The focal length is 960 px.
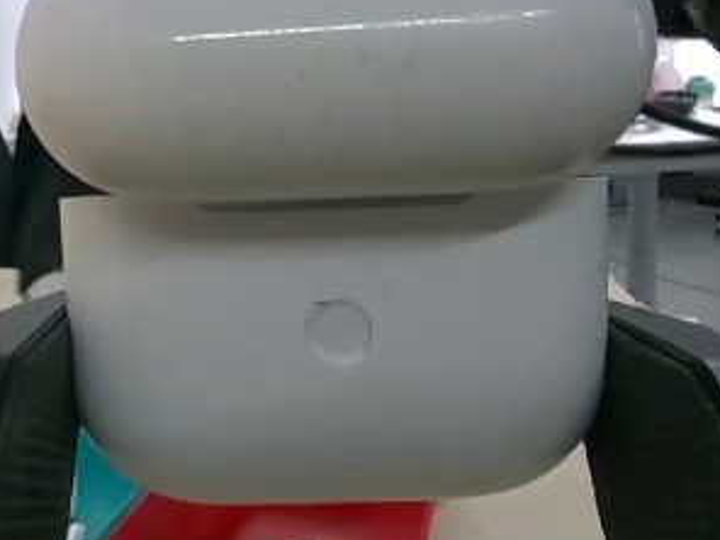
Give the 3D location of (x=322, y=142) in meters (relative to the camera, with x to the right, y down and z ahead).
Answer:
(-0.003, -0.010, 0.076)

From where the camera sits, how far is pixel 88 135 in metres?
0.08

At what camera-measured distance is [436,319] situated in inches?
3.37

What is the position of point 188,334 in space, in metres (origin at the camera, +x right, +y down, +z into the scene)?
(-0.016, 0.006, 0.086)

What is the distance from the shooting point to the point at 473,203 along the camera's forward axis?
0.09 m

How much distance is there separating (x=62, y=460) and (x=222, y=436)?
1.5cm

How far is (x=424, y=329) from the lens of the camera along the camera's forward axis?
0.281ft

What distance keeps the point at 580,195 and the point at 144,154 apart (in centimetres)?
3.9

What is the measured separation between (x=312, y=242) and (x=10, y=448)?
3.1 cm

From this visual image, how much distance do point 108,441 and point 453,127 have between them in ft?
0.15

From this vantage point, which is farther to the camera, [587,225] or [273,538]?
[273,538]

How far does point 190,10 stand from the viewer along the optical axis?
2.95 inches

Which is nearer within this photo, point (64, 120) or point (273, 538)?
point (64, 120)

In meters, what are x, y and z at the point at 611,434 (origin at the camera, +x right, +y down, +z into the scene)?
(0.024, 0.016, 0.093)

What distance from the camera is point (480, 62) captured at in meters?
0.07

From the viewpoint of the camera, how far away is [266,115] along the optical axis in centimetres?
7.5

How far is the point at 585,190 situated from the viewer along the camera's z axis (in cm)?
8.9

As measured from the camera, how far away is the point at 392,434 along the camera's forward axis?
87mm

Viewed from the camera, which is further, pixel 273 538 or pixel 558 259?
pixel 273 538
